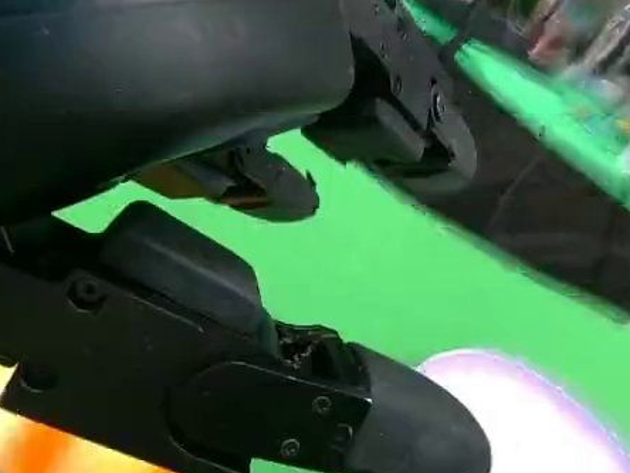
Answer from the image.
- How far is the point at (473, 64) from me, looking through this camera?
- Roughly 104.2 cm.
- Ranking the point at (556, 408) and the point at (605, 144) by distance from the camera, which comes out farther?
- The point at (605, 144), I'd say.
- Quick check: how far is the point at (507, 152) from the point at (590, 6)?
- That's roughly 81.0 cm.
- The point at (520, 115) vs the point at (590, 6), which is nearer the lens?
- The closer one is the point at (520, 115).
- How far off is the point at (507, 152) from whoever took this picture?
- It's 103.6 cm away.
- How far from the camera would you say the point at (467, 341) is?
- It's roughly 43.5 cm from the lens.
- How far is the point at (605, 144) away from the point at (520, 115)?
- It comes to 23.1 cm.
